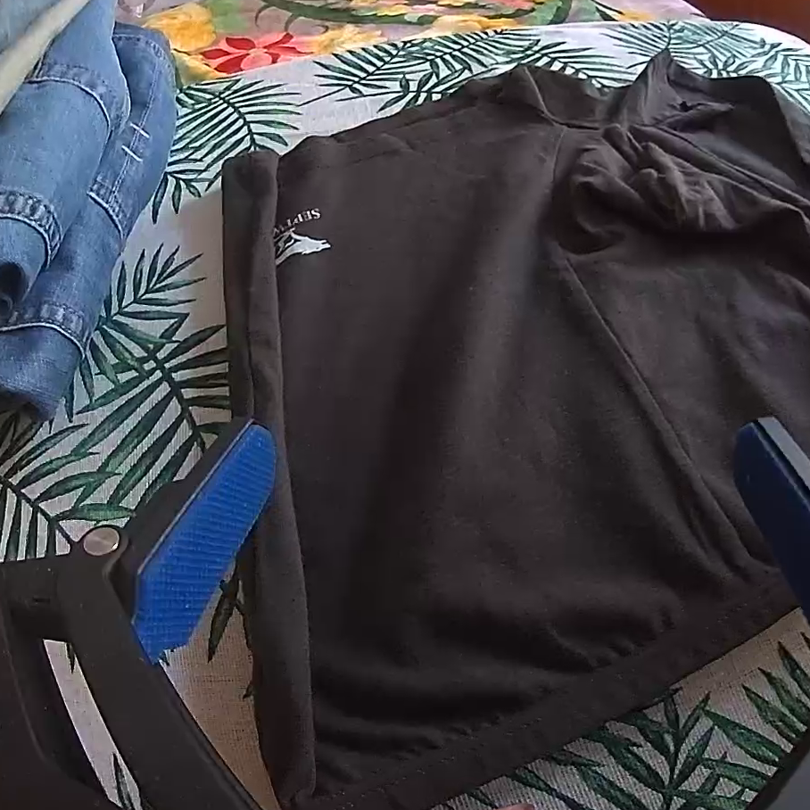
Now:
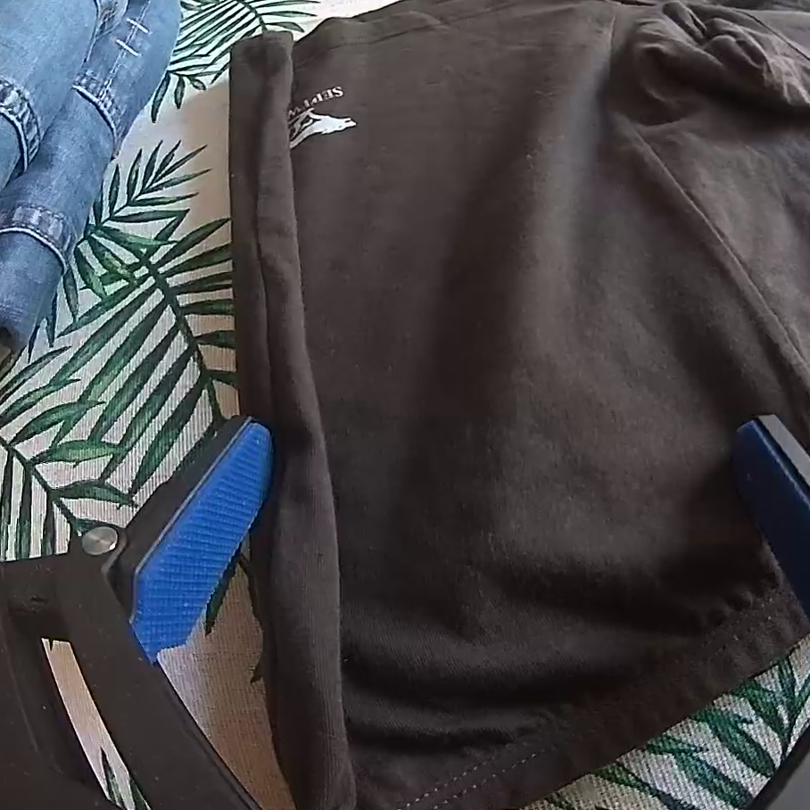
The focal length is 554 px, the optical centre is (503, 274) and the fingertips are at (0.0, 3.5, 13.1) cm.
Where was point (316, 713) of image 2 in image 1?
[292, 718]
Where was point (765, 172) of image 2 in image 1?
[680, 292]
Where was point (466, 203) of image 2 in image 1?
[419, 324]
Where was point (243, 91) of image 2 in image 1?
[234, 209]
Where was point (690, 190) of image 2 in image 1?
[607, 316]
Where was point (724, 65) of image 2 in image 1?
[645, 201]
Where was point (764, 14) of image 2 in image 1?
[699, 136]
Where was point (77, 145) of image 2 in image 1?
[92, 249]
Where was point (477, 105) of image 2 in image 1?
[433, 233]
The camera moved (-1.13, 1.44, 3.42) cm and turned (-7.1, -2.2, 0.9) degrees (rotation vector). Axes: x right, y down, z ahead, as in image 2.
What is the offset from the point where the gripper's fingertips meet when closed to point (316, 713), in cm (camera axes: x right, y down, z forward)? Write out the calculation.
Match in image 1: (292, 718)
Lens distortion: too large to triangulate
Estimated depth ≈ 7.0 cm
Right of the camera ≈ -3.3 cm
Down from the camera ≈ 7.7 cm
From the fingertips = (right, down, depth) - fingertips = (-3.3, 7.7, 7.0) - (0.0, 3.5, 13.1) = (-3.3, 4.2, -6.1) cm
If I closed now, would that point be between the fingertips? no
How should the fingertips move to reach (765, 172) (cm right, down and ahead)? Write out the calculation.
Match in image 1: (680, 292)
Lens distortion: too large to triangulate
Estimated depth ≈ 15.8 cm
Right of the camera ≈ 8.3 cm
Down from the camera ≈ -3.2 cm
From the fingertips = (right, down, depth) - fingertips = (8.3, -3.2, 15.8) - (0.0, 3.5, 13.1) = (8.3, -6.7, 2.7) cm
If I closed now, would that point be between the fingertips? no
